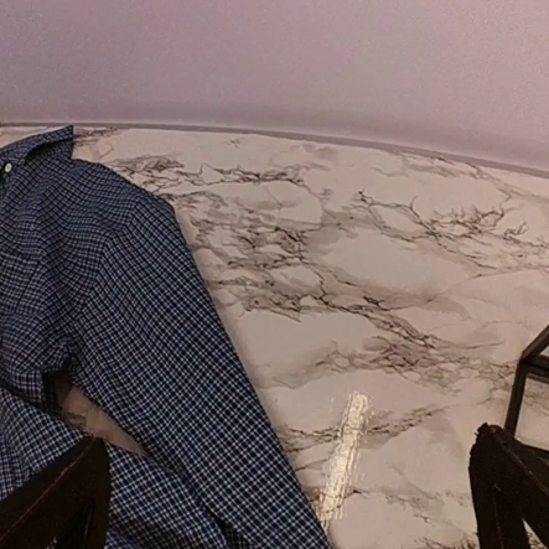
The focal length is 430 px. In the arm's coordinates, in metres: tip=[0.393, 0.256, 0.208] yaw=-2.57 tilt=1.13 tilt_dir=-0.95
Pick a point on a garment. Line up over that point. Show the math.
Garment: at (78, 279)
Spot straight below the gripper: (320, 512)
Gap right in the image ~ -0.226 m
Gap up in the image ~ 0.202 m
Image right, in the arm's axes = (cos(yaw), sin(yaw)) = (cos(-2.57), sin(-2.57)) = (-0.841, -0.541)
Image up, in the arm's axes = (-sin(yaw), cos(yaw)) = (0.541, -0.841)
Move = gap right * image right + gap up * image up = -0.226 * (-0.841, -0.541) + 0.202 * (0.541, -0.841) = (0.299, -0.048) m
Goal = tip + move = (0.393, 0.256) + (0.299, -0.048) = (0.692, 0.208) m
Distance to move = sqrt(0.299**2 + (-0.048)**2) = 0.303 m
Lined up before moving (within 0.02 m)? 0.303 >= 0.02, so no
